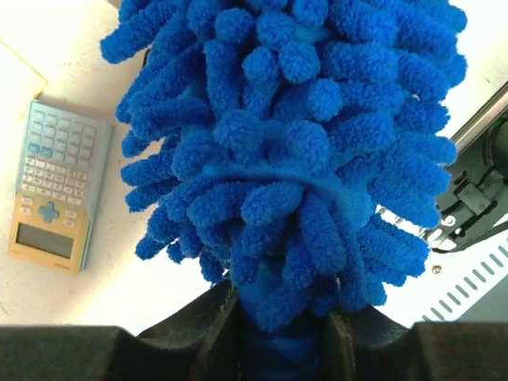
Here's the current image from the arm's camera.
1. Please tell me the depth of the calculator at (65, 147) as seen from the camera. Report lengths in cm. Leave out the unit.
34.7
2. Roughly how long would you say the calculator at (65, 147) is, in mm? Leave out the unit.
158
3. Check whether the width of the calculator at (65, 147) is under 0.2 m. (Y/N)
Y
